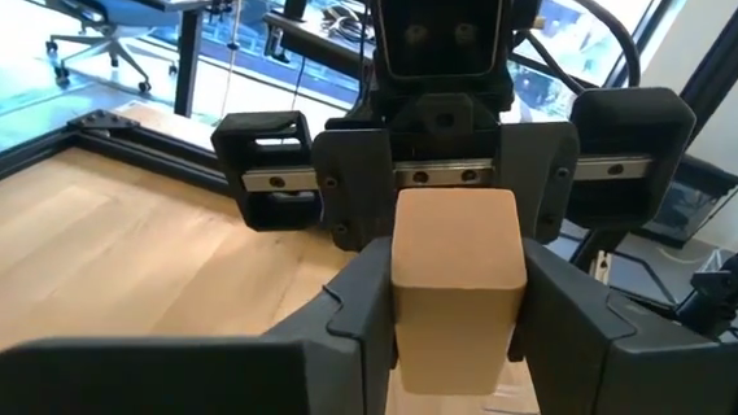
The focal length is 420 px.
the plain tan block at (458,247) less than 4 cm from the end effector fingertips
Yes.
